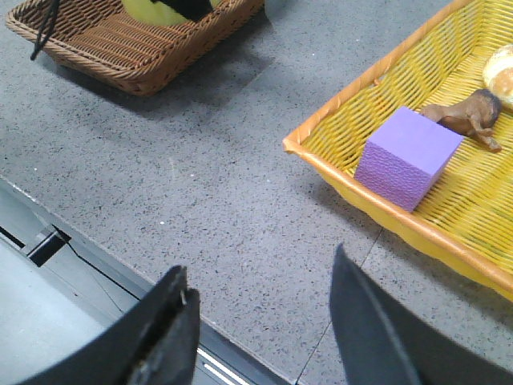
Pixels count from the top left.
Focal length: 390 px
1. How far must I push the gripper forward so the fingertips line up with the purple sponge block at x=406, y=154?
21.3 centimeters
2. How far should the hand move laterally to line up with the purple sponge block at x=406, y=154?
12.0 centimeters to the right
